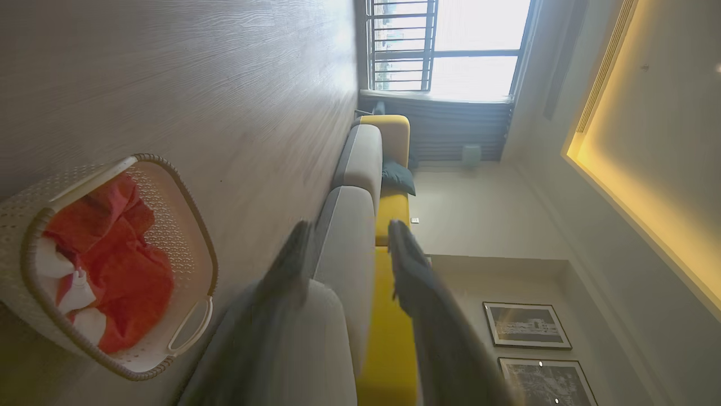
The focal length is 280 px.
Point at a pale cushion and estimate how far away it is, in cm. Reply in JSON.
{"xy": [359, 168], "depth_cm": 218.7}
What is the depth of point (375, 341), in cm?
160.8
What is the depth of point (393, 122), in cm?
307.5
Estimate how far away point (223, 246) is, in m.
0.80
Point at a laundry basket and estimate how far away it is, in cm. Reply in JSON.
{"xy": [176, 234], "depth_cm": 49.4}
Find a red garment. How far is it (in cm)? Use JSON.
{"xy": [98, 227], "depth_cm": 32.6}
